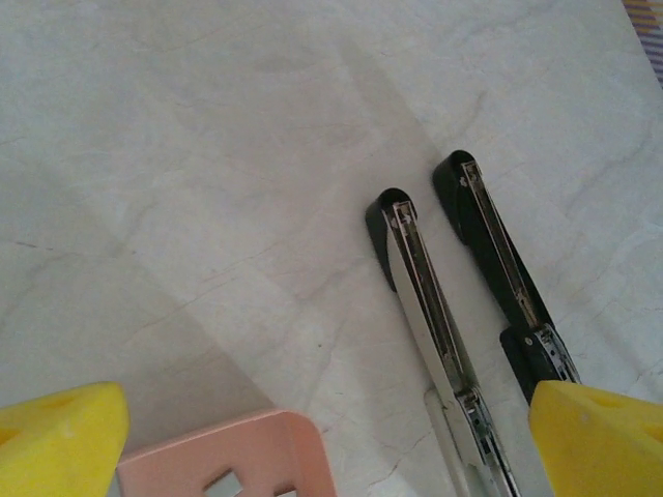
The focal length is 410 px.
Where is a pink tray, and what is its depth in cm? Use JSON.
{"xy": [272, 449], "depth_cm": 23.8}
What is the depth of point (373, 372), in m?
0.268
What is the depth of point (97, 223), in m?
0.231
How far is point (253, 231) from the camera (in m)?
0.260
